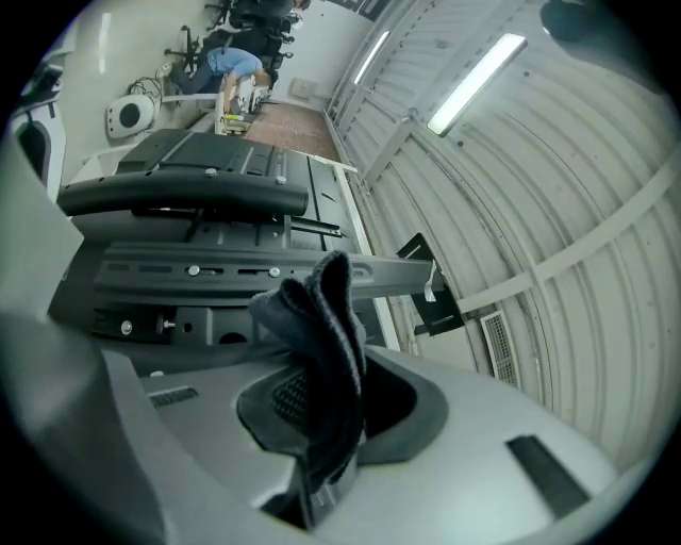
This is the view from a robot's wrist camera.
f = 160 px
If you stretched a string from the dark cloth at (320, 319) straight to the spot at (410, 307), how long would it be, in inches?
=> 63.0 inches
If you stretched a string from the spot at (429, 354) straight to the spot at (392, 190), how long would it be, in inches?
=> 78.3 inches
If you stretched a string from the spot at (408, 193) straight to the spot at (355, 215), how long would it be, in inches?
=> 57.3 inches
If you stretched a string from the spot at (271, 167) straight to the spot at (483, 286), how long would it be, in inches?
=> 60.0 inches
